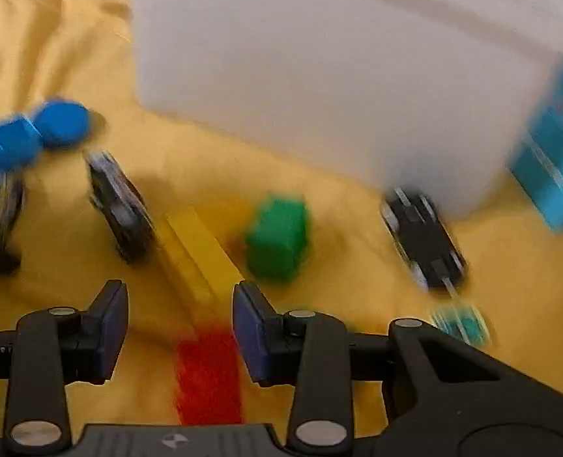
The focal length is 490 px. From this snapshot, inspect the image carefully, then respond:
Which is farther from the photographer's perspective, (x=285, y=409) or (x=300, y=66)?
(x=300, y=66)

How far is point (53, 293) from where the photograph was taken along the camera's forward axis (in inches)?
7.78

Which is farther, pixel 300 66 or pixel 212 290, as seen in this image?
pixel 300 66

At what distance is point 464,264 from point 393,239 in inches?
1.69

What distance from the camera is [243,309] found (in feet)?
0.387

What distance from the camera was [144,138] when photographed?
28.0cm

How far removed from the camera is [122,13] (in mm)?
372

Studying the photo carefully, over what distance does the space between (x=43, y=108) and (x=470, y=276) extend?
269 mm

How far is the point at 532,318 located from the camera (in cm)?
23.8

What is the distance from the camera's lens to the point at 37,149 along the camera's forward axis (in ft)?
0.806

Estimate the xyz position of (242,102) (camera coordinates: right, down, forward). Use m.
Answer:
(-0.022, -0.072, 0.272)

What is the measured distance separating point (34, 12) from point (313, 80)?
0.254 m

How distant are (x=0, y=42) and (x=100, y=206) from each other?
0.203m

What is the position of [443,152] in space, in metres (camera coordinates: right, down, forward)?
(0.089, -0.039, 0.251)

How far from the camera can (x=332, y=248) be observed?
0.252 metres

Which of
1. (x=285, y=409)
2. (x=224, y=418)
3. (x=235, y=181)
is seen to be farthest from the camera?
(x=235, y=181)

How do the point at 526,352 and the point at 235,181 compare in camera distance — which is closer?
the point at 526,352

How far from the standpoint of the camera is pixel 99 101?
297mm

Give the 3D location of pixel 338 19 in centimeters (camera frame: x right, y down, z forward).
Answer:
(3.0, -9.8, 21.5)

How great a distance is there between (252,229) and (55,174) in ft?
0.393

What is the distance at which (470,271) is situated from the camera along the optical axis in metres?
0.255

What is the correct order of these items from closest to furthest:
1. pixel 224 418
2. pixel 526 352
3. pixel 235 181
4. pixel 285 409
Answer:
pixel 224 418
pixel 285 409
pixel 526 352
pixel 235 181

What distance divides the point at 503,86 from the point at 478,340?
11.9 cm
